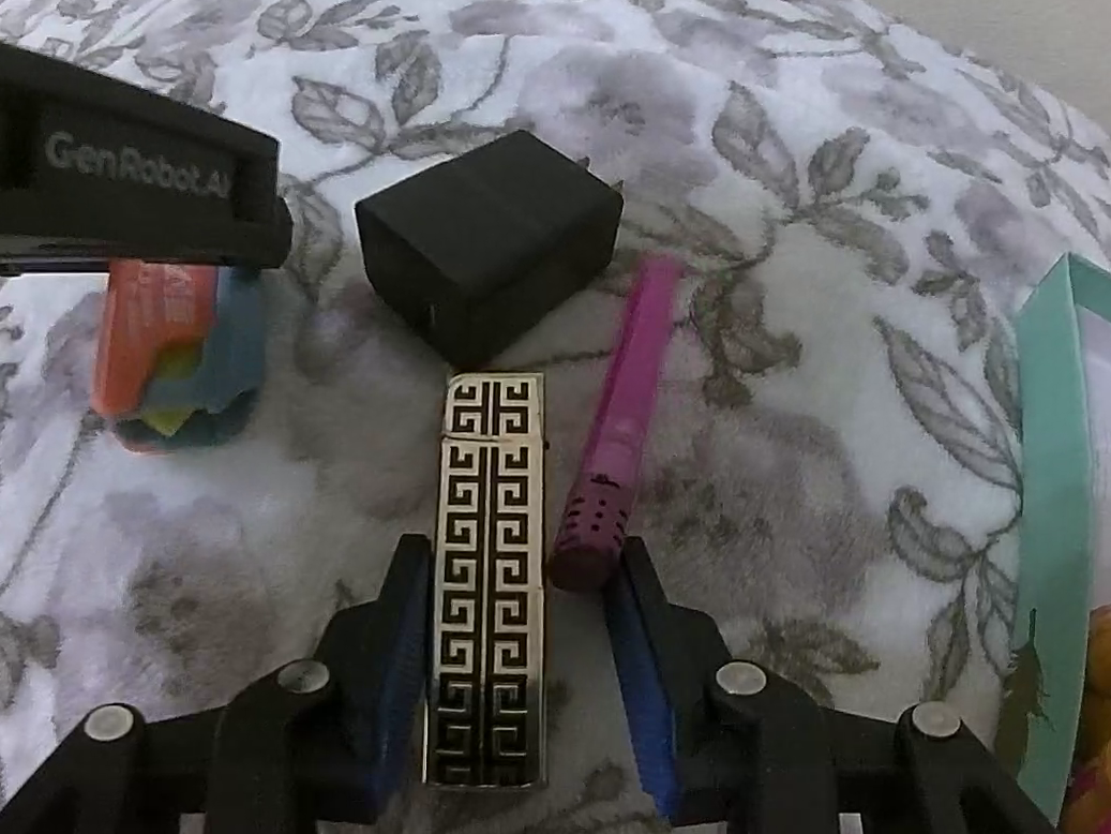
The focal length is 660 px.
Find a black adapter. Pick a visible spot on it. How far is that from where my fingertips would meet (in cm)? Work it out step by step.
Where the fingertips would meet: pixel (518, 562), depth: about 12.9 cm
Black adapter: pixel (492, 237), depth: about 13.6 cm
Forward = object depth - fingertip depth = 13.6 - 12.9 = 0.7 cm
Right of the fingertips: about -0.5 cm
Down from the fingertips: about -6.6 cm
Straight-line distance = sqrt(forward^2 + right^2 + down^2) = sqrt(0.7^2 + (-0.5)^2 + (-6.6)^2) = 6.7 cm
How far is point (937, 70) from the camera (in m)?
0.235
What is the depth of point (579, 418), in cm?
14.5
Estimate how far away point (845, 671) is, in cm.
11.4
